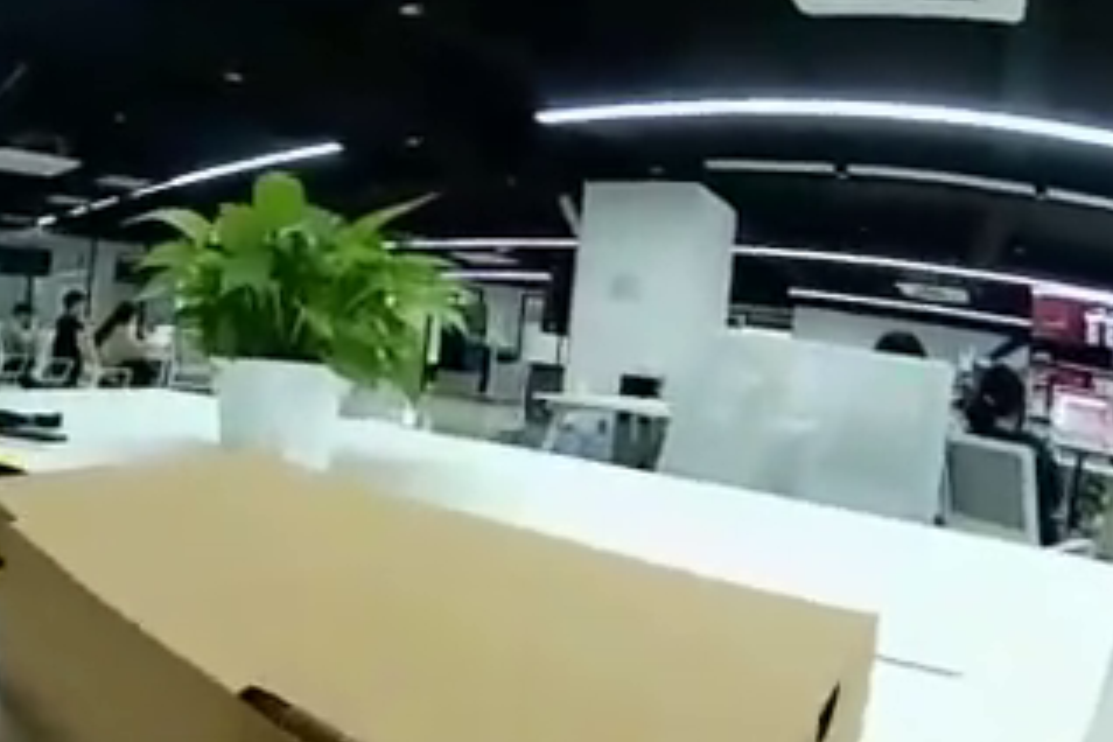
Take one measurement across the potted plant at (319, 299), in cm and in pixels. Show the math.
Actual size: about 25.7 cm
Edge pixels: (208, 354), (415, 253)
Size in pixels = sqrt((415 - 208)^2 + (354 - 253)^2) = 230 px
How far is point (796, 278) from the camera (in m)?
5.289
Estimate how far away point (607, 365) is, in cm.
557.2
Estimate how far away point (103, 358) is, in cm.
469.0
